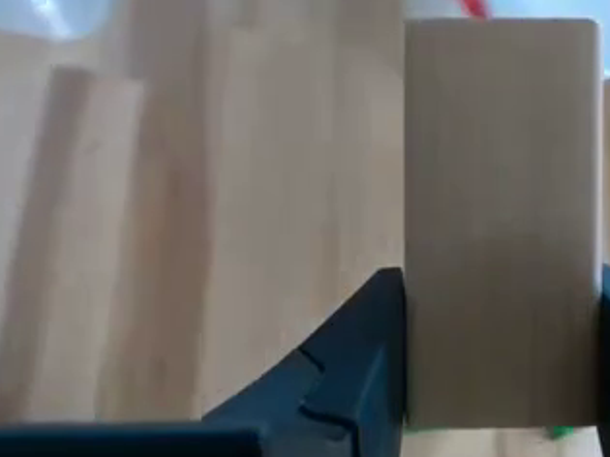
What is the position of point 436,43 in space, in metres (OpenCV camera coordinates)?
(0.019, -0.026, 0.086)

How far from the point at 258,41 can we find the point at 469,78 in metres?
0.319

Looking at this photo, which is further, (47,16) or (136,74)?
(136,74)

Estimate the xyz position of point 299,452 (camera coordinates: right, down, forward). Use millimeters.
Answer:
(0, 17, 49)

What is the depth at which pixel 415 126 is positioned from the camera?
0.088m

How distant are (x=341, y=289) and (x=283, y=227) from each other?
1.93 inches

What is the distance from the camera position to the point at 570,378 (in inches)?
3.44

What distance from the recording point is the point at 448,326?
0.296ft

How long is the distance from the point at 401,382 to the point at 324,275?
0.906ft

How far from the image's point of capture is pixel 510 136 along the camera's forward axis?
0.085 metres

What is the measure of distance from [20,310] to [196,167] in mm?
107

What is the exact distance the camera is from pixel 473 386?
0.091 metres

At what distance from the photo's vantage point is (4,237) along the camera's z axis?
32.3 centimetres

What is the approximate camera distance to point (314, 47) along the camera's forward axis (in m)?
0.398

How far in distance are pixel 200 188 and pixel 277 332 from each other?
0.088m

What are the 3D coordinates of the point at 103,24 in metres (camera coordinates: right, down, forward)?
(-0.107, -0.111, 0.359)

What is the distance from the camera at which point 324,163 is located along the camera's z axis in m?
0.384

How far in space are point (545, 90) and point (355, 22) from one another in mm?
350

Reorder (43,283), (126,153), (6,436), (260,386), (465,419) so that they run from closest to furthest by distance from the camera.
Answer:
(6,436) < (260,386) < (465,419) < (43,283) < (126,153)

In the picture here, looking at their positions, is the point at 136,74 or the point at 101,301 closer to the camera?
the point at 101,301

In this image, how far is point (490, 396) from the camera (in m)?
0.090

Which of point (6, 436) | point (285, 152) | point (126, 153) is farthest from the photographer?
point (285, 152)

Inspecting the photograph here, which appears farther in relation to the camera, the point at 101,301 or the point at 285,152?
the point at 285,152
